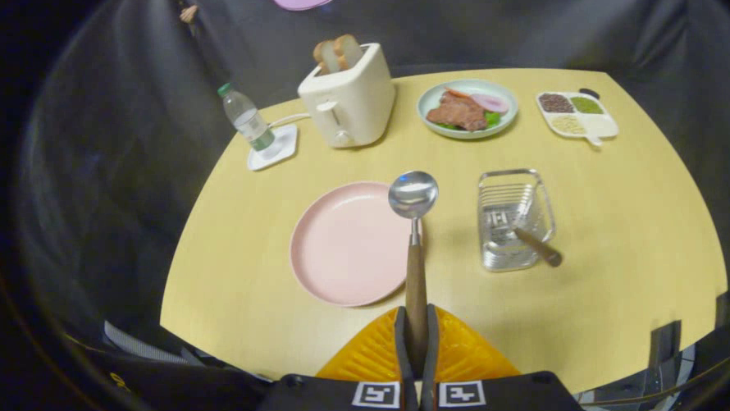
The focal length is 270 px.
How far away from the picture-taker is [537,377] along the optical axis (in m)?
0.06

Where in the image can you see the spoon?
(414, 226)

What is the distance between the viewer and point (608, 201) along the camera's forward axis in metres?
0.29

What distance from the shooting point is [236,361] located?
35.1 centimetres

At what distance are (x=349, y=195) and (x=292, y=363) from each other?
325 millimetres

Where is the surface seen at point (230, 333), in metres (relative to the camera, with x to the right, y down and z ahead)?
(-0.256, 0.255, 0.387)

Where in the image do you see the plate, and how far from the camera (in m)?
(348,243), 0.410 m

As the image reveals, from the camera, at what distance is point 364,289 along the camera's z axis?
35.6 centimetres

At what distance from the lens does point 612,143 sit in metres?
0.33

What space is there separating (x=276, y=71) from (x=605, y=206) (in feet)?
3.27

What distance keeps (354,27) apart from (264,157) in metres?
0.48

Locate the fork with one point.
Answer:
(538, 246)

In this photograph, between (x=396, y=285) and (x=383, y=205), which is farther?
(x=383, y=205)

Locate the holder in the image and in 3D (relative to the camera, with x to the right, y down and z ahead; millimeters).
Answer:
(513, 220), at (201, 24, 326)

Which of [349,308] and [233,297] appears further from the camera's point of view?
[233,297]

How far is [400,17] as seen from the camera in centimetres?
55.1

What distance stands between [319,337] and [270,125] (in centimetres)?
64.6

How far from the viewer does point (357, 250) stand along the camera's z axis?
1.305 ft

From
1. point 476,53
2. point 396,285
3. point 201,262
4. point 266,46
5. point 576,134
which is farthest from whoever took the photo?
point 266,46

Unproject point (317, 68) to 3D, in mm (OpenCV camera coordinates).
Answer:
(-113, -318, 482)

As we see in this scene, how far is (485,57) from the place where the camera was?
0.59m
